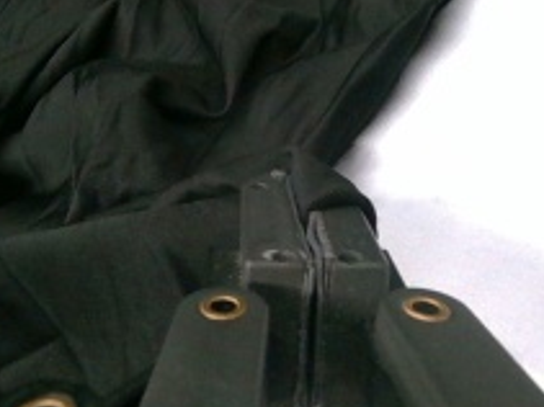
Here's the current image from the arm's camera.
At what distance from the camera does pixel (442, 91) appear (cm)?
14.0 cm.
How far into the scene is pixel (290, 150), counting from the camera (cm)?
13.1 cm.
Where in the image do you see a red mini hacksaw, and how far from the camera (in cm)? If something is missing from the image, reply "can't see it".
can't see it
